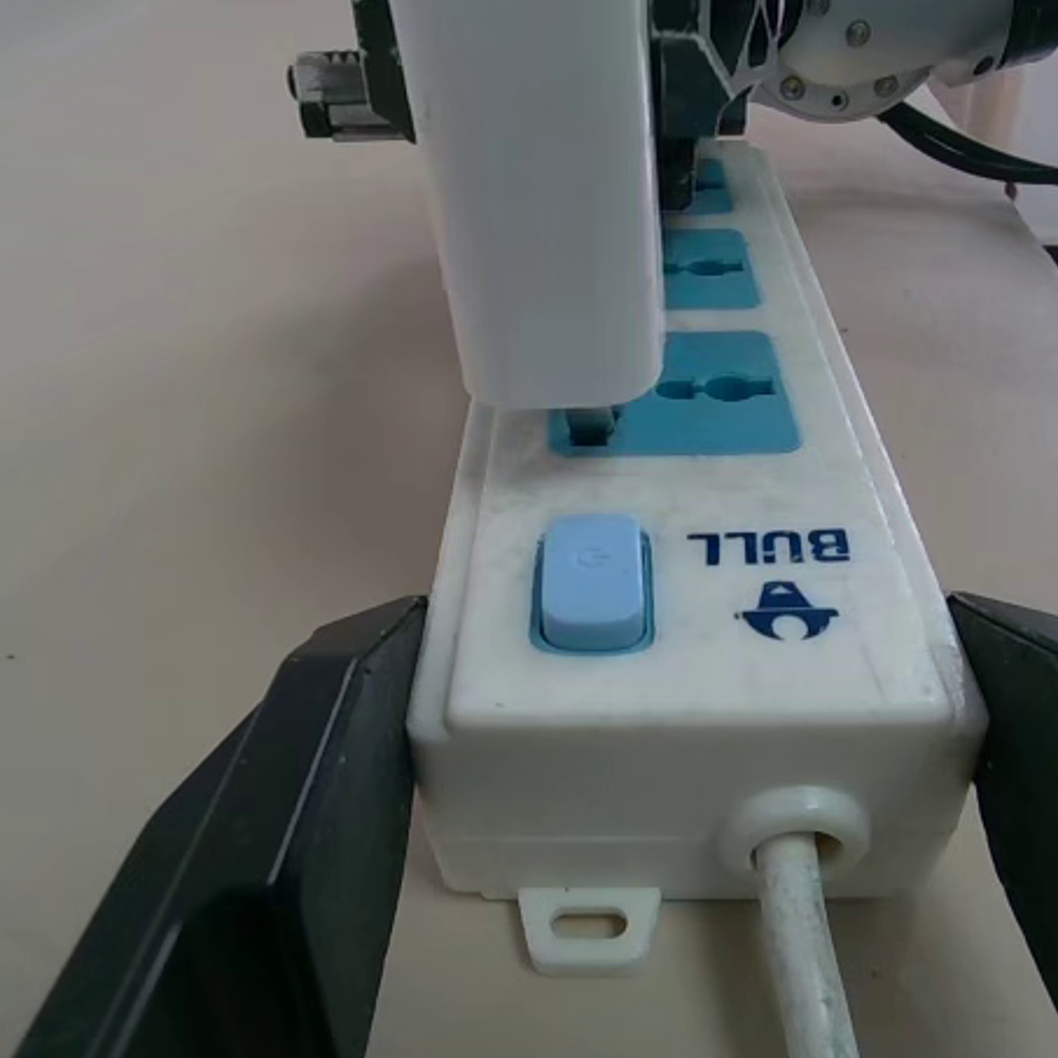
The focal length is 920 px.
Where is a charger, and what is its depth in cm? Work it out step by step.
Location: (545, 202)
Edge pixels: (427, 203), (658, 189)
Size in pixels = √((658 - 427)² + (203 - 189)²) = 231 px
Actual size ≈ 2.3 cm
Depth = focal length × actual size / size in pixels = 920 × 2.3 / 231 = 9.2 cm
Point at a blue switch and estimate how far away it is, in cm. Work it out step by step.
Location: (594, 578)
Edge pixels: (536, 583), (650, 583)
Size in pixels = 650 - 536 = 114 px
Actual size ≈ 1.2 cm
Depth = focal length × actual size / size in pixels = 920 × 1.2 / 114 = 9.7 cm
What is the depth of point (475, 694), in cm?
9.1
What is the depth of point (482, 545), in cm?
10.9
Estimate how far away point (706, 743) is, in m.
0.091
